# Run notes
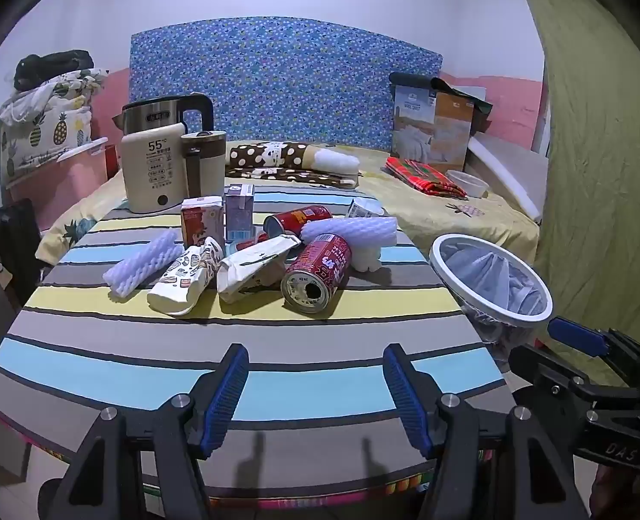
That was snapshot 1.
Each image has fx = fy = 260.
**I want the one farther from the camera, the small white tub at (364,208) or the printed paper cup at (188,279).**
The small white tub

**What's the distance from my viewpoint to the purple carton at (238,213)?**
33.3 cm

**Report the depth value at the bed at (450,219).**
77.3 cm

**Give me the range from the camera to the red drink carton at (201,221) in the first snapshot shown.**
29.0 cm

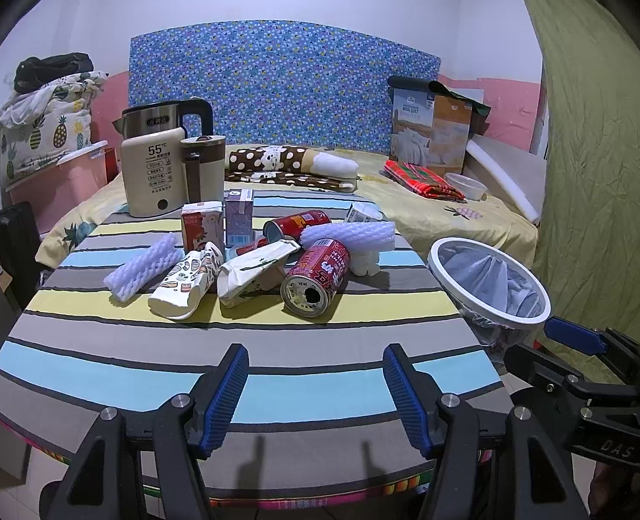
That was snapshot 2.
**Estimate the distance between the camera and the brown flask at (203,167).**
40.8 cm

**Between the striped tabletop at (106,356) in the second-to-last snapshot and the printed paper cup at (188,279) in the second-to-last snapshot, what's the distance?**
11.3 cm

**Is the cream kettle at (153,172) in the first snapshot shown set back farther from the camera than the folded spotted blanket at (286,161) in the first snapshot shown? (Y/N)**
N

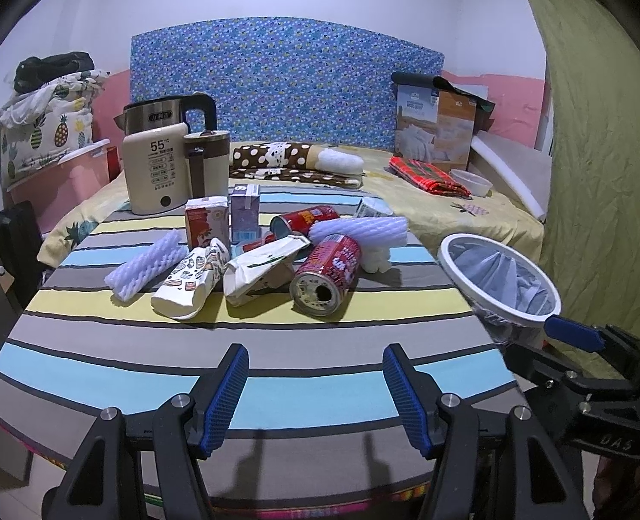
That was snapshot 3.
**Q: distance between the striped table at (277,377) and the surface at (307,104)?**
153.6 cm

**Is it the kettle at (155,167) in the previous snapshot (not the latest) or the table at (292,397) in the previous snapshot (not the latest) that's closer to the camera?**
The table

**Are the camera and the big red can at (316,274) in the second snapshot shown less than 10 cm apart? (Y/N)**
N

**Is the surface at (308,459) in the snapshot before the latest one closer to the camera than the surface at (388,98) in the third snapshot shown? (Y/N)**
Y

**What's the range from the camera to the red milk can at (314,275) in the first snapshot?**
23.2 cm

